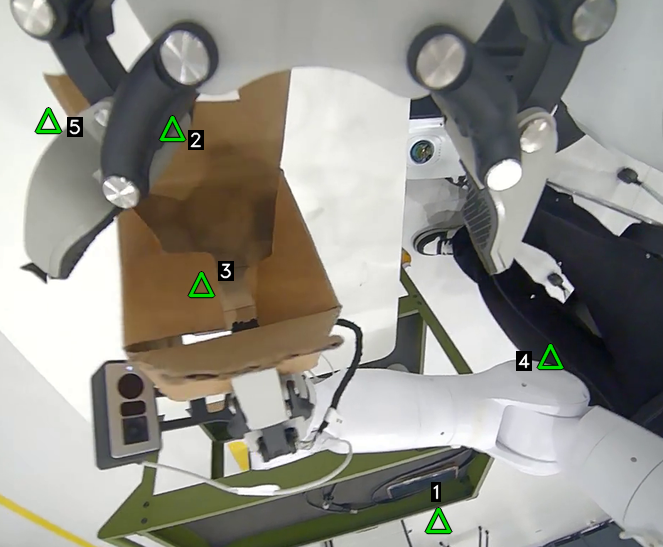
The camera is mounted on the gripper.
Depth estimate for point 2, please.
0.070 metres

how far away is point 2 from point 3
0.073 metres

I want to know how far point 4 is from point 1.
2.607 metres

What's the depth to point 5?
0.315 metres

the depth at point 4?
0.717 metres

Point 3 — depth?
0.131 metres

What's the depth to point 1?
2.596 metres

